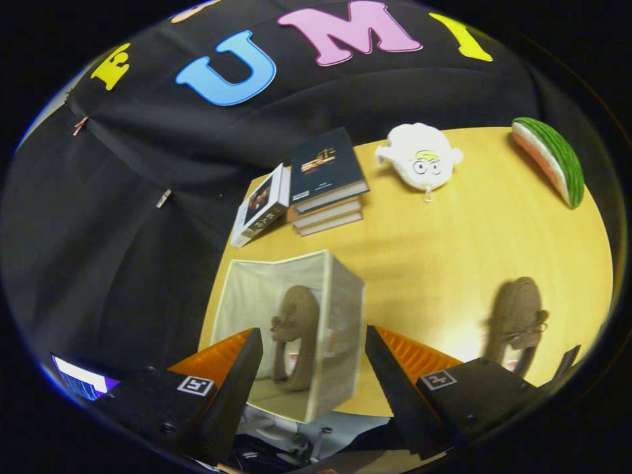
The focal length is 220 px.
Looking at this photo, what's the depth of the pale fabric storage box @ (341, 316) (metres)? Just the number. 0.262
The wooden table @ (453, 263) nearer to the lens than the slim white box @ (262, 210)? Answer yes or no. yes
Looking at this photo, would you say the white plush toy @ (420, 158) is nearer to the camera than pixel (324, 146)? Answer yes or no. yes
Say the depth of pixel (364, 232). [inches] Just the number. 18.5
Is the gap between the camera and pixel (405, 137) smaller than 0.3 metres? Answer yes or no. no
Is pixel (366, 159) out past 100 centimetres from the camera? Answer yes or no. no
